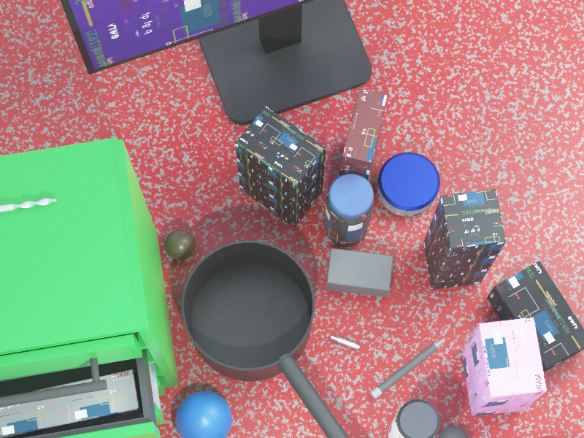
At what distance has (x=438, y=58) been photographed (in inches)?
68.49

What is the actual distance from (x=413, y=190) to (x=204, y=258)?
307mm

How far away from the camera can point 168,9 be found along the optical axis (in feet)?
4.875

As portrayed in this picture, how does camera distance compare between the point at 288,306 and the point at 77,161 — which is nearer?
the point at 77,161

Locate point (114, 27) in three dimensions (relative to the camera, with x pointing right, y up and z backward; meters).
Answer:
(-0.217, 0.235, -1.478)

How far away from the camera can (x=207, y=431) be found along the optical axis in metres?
1.513

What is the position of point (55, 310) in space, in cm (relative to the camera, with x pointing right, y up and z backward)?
(-24.7, -9.6, -125.8)

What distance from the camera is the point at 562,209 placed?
5.482 ft

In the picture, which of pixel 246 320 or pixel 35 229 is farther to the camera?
pixel 246 320

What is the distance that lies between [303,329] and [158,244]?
0.761 feet

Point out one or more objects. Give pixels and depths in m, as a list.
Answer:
- plug (345, 342): 1.605 m

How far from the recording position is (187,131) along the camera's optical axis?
1705 mm

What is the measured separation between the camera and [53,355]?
1.258 m

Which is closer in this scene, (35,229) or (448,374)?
(35,229)

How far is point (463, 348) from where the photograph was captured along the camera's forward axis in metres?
1.593

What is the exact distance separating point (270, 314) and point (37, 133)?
423 millimetres

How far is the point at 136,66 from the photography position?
1.735 m

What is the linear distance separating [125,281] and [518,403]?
54.6 cm
